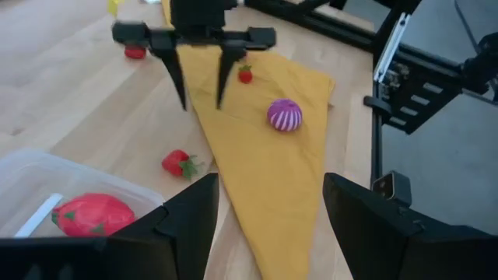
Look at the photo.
Question: The purple striped ball is how far from the camera (cm)?
Answer: 37.9

Question: I'm curious how wide the purple striped ball is. Answer in cm.
Answer: 5.3

Question: Could you estimate how far the red toy fruit at (x=96, y=214) is from the camera (cm)?
Answer: 23.3

Question: Estimate depth: the strawberry at (x=177, y=163). Answer in cm.
Answer: 30.7

